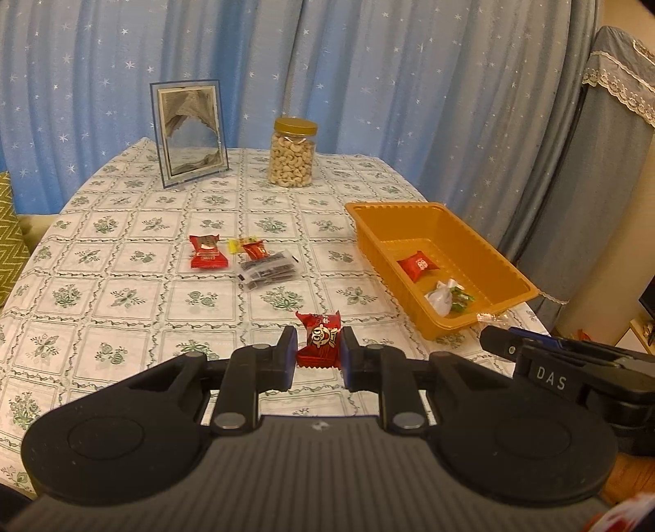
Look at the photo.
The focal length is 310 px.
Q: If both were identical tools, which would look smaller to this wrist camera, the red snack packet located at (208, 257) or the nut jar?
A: The nut jar
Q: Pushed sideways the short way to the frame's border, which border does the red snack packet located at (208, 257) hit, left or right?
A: Left
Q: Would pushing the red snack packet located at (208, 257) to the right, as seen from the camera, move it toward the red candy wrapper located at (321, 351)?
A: Yes
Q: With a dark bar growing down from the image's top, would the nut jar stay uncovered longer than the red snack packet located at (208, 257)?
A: No
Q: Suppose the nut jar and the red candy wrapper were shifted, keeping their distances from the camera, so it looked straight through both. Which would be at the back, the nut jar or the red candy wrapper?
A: The nut jar
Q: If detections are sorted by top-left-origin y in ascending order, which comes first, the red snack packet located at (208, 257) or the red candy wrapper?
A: The red snack packet
